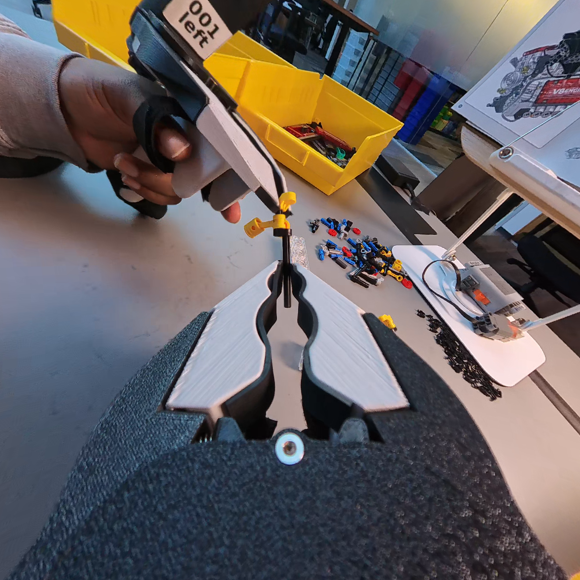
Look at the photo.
**Question:** Tell me: the point at (47,0) or the white board @ (492,353), which is nearer the camera?
**Answer:** The white board @ (492,353) is closer to the camera.

**Question:** Roughly how far is the white board @ (492,353) from the point at (59,154) in the actual scene?
**Answer:** Estimated: 0.483 metres.

**Question:** Please tell me the depth of the thin black axle @ (286,251) as seen from the camera.
**Answer:** 0.150 metres or so.

